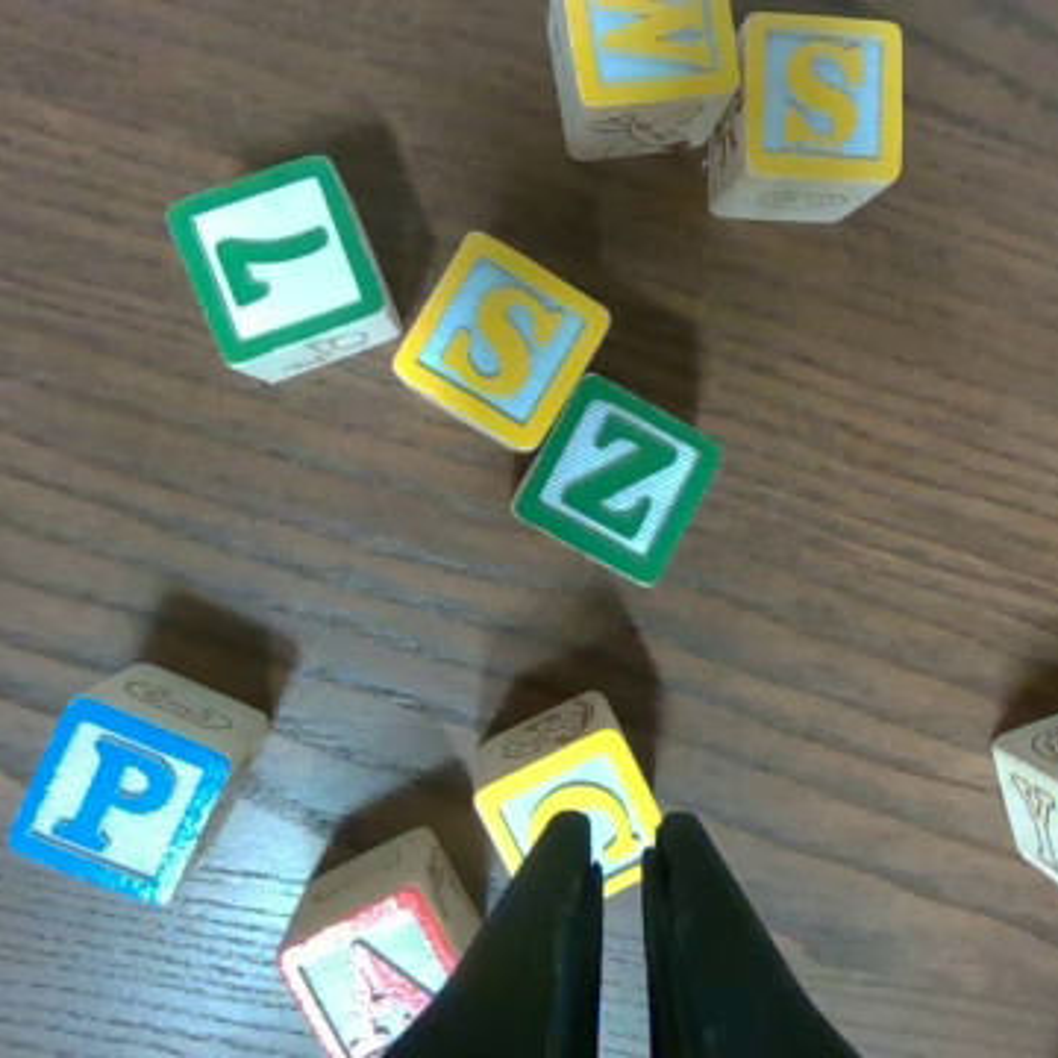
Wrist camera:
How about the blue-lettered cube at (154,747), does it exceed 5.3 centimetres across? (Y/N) N
